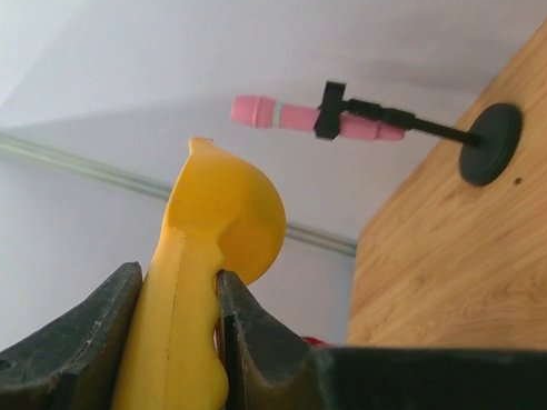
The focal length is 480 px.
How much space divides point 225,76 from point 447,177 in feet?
1.255

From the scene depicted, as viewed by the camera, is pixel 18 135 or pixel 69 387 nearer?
pixel 69 387

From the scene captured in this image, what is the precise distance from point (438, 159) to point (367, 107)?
9.16 inches

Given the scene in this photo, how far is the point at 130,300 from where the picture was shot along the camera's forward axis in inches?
4.45

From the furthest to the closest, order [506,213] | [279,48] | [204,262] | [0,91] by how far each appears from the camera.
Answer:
[0,91], [279,48], [506,213], [204,262]

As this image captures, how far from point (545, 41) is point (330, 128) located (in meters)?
0.266

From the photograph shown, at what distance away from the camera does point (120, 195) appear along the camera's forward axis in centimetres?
106.4

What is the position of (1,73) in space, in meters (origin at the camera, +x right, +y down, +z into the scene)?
(-0.538, -0.262, 0.878)

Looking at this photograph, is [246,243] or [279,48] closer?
[246,243]

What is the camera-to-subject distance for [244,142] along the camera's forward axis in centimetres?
92.6

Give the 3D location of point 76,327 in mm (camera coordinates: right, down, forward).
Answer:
(-38, 24, 87)

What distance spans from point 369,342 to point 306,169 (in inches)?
13.49

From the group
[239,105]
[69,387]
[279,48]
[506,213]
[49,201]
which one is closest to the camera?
[69,387]

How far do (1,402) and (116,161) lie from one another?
1.065m

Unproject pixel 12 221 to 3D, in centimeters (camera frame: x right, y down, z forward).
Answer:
(-56.8, 3.6, 96.7)

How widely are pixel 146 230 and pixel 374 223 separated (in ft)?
1.602

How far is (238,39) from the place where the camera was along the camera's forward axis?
734 mm

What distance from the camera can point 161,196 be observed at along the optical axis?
42.52 inches

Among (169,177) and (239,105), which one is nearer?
(239,105)

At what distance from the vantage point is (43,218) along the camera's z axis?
99.0 cm

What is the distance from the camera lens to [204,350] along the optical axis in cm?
10.0

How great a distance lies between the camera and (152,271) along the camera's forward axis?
13.0 cm

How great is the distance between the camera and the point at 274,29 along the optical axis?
710 millimetres
